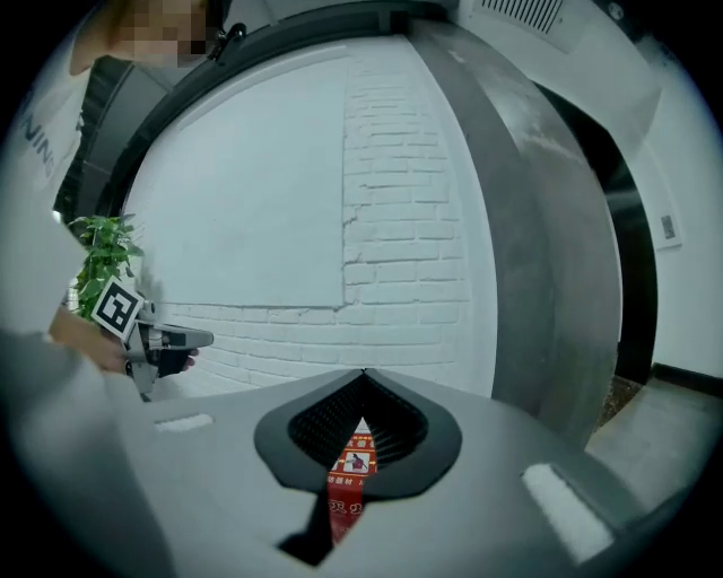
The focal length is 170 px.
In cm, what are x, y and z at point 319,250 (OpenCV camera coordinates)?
(-13.7, -11.8, 51.6)

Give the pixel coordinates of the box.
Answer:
(351, 473)

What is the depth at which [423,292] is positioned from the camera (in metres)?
0.478

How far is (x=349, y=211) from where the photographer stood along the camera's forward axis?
1.680 ft

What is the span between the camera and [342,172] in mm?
520

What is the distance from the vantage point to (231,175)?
584mm

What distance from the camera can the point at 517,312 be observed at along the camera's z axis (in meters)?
0.334

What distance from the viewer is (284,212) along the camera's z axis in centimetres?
53.7

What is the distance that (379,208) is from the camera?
19.78 inches

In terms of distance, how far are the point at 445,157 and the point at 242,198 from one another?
794mm

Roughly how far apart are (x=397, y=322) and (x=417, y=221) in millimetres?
309

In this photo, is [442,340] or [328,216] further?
[328,216]

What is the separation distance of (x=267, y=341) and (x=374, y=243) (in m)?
0.488

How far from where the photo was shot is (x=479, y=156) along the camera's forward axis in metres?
0.400

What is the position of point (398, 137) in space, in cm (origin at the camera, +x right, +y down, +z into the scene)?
(12.9, -55.8, 50.3)

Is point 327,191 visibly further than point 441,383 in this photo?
Yes

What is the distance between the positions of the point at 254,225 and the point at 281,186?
0.572ft

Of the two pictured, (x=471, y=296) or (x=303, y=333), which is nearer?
(x=471, y=296)
